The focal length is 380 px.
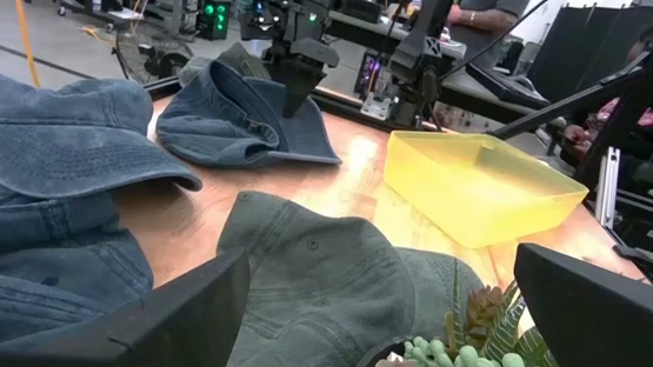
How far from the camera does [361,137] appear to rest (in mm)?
684

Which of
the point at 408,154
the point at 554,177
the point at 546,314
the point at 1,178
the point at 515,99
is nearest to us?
the point at 546,314

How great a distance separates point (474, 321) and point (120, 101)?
326 millimetres

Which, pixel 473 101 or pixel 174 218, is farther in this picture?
pixel 473 101

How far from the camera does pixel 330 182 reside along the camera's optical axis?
48.7 cm

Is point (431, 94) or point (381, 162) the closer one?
point (381, 162)

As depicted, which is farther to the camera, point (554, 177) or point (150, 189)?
point (554, 177)

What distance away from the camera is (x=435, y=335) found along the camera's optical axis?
9.42 inches

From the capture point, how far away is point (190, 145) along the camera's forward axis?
0.424 metres

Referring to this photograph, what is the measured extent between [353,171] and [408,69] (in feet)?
0.839

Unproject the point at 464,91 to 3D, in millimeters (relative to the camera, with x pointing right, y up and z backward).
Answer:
(411, 275, -1120)

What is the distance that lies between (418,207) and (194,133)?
28.6cm

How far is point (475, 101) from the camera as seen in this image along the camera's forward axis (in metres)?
1.121

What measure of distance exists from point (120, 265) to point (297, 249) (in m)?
0.111

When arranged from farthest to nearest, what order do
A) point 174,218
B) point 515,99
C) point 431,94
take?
1. point 515,99
2. point 431,94
3. point 174,218

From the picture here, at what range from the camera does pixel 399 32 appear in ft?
3.628

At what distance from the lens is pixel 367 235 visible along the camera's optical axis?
26.9 centimetres

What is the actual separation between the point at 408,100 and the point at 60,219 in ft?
1.993

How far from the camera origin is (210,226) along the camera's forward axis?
33.5 cm

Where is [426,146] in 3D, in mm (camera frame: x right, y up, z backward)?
(151, 56, -569)

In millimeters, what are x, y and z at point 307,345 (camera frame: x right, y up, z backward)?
(-9, -78, -183)

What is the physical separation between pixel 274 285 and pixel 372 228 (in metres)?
0.078

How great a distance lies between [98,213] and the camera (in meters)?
0.263
